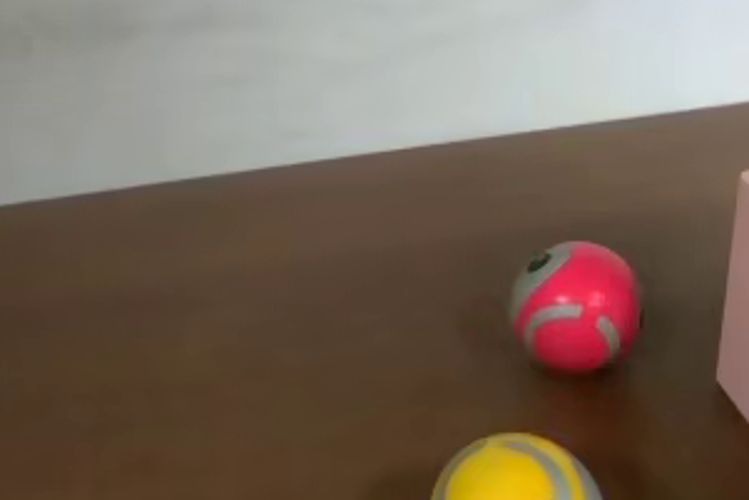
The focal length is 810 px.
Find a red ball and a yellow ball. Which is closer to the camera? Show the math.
Red ball: pixel (578, 287), depth ≈ 35.0 cm
Yellow ball: pixel (516, 498), depth ≈ 25.0 cm
Compare the depths: 25.0 < 35.0
Closer: yellow ball
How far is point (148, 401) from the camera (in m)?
0.399
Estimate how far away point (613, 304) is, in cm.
35.0
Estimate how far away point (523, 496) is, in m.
0.250
